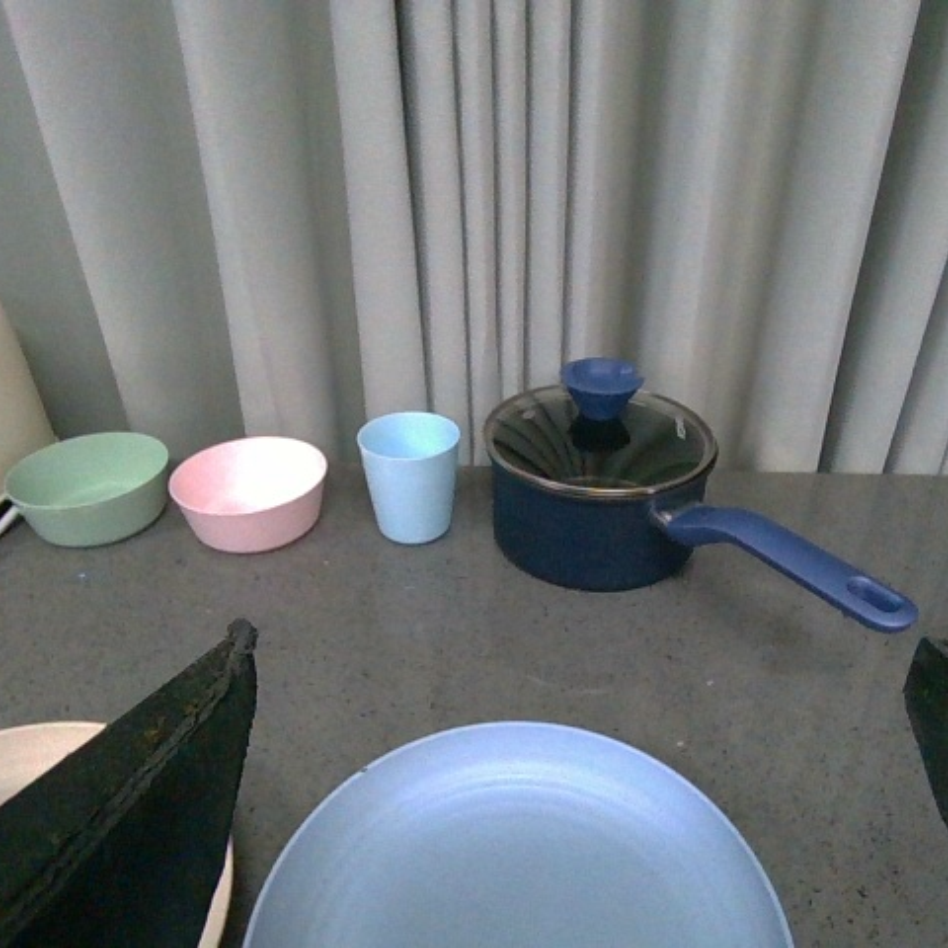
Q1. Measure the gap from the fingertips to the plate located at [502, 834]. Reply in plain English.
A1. I'd put it at 32.5 centimeters.

